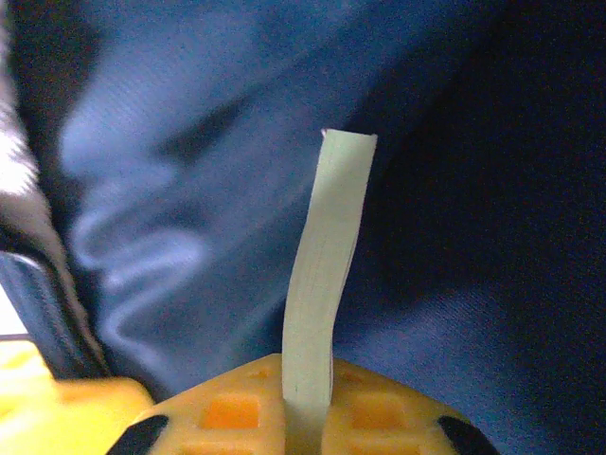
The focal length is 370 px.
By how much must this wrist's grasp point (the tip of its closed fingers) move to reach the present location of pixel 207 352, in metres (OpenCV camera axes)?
(-0.028, -0.001, 0.008)

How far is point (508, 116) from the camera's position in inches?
4.20

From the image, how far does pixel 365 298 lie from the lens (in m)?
0.122

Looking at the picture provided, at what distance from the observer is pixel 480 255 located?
0.111 metres

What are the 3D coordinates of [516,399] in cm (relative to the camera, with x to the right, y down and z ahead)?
(6.2, 5.0, 10.7)

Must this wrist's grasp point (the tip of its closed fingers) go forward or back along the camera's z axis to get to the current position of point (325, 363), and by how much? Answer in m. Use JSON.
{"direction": "back", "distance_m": 0.028}

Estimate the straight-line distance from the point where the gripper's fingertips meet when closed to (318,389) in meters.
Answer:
0.029

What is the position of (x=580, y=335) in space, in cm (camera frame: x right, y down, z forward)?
(7.8, 3.0, 10.3)

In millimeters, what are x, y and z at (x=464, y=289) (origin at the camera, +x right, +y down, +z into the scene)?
(48, 19, 111)

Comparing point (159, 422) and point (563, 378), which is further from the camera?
point (563, 378)

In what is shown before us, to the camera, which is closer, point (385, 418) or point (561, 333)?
point (385, 418)

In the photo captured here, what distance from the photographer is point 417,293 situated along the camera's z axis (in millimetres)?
117

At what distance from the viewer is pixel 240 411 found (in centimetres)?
7.1

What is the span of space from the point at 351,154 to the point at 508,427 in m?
0.099

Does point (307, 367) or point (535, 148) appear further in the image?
point (535, 148)

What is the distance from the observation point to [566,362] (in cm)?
10.5

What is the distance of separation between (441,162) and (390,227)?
0.026 metres

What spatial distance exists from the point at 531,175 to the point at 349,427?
0.291ft

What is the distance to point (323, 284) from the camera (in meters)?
0.065

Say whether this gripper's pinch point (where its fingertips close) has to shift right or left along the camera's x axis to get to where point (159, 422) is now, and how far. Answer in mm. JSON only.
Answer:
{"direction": "left", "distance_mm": 25}

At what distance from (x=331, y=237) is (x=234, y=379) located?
0.122 feet

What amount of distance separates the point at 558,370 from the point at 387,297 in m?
0.052

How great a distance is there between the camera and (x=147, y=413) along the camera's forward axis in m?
0.063

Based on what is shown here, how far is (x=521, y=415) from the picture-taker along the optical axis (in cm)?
10.7
